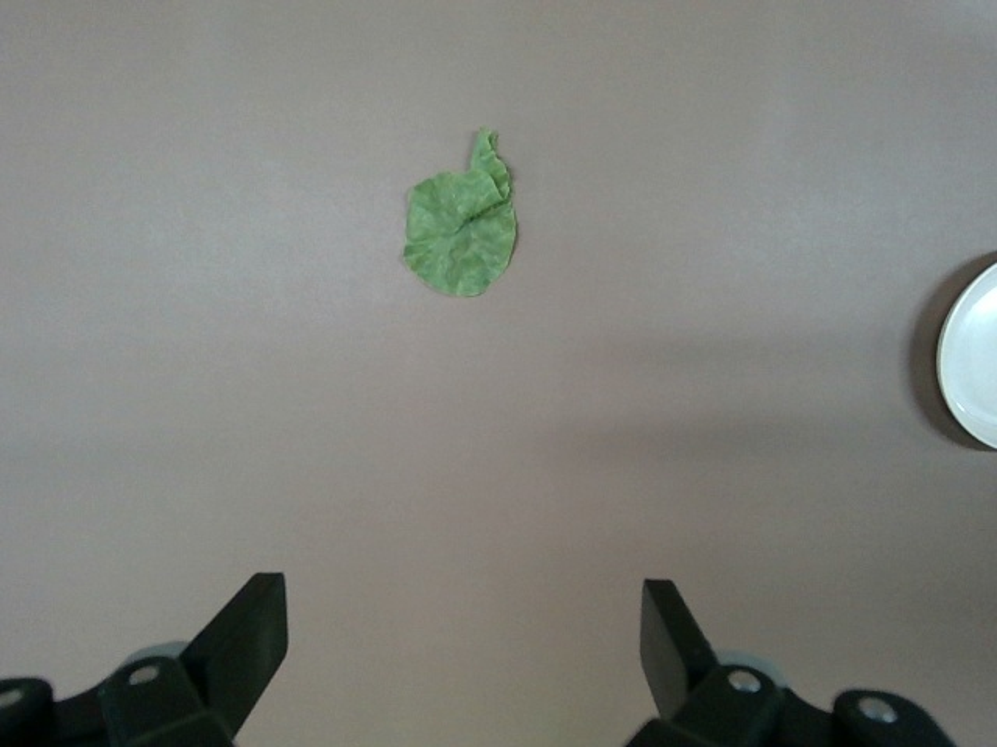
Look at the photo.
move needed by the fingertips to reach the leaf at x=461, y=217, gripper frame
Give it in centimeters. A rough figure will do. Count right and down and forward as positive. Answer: [-3, -18, 40]
